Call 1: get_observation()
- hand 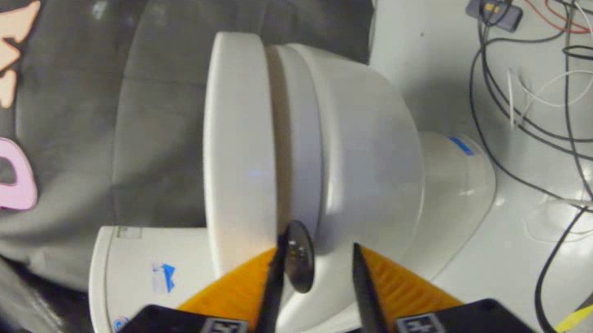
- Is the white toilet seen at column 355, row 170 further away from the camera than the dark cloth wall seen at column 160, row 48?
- No
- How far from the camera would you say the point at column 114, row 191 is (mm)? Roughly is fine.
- 630 millimeters
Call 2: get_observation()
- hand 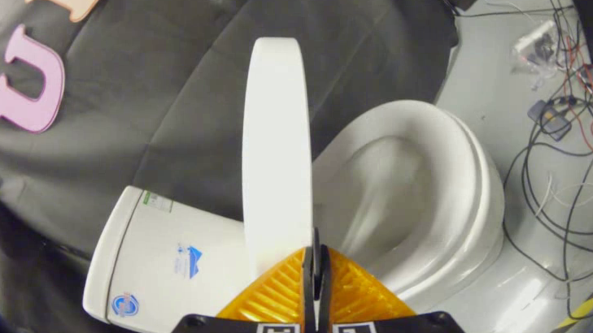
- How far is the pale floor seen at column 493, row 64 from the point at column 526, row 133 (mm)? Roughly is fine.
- 322 millimeters
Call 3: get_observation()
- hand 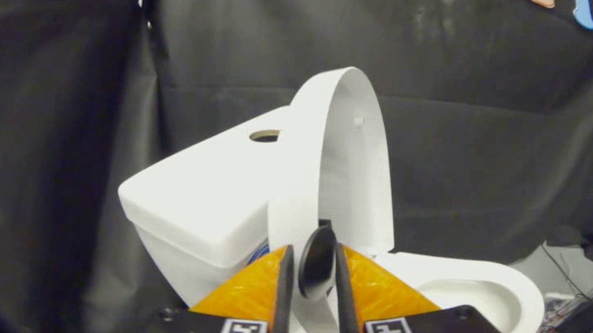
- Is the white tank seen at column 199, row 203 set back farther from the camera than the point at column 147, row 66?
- No
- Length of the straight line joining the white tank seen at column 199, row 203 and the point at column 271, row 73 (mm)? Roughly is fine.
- 457 millimeters
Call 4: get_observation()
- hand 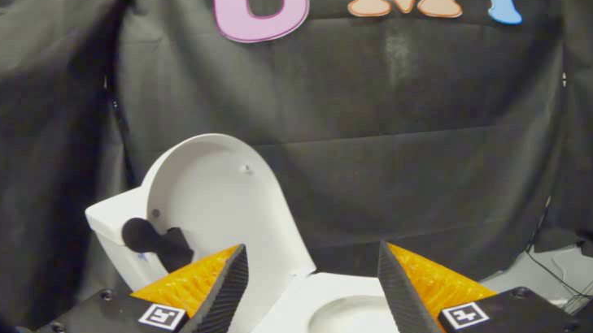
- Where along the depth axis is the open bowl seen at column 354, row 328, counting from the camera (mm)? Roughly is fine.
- 439 millimeters
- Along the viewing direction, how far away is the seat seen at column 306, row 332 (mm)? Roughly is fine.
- 372 millimeters
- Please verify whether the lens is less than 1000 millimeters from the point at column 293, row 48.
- Yes
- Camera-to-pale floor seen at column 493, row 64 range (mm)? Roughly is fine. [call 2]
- 609 millimeters
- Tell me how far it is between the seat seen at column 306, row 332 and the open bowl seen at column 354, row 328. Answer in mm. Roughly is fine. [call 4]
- 132 millimeters
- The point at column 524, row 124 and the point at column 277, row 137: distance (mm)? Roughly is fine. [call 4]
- 823 millimeters
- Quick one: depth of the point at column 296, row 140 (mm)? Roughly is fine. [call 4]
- 707 millimeters
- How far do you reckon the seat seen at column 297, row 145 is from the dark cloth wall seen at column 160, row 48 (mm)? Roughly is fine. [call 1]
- 627 millimeters
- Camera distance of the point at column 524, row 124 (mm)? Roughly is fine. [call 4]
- 649 millimeters
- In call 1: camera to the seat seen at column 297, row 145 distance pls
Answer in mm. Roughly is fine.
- 161 millimeters
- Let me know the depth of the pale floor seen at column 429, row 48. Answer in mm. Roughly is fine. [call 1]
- 487 millimeters
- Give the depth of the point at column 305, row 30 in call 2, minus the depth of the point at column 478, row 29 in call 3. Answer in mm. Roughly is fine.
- 192 millimeters
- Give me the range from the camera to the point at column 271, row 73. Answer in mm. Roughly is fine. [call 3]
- 546 millimeters
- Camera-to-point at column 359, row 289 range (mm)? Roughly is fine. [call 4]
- 473 millimeters
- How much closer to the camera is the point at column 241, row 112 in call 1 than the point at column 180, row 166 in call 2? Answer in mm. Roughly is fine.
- 521 millimeters
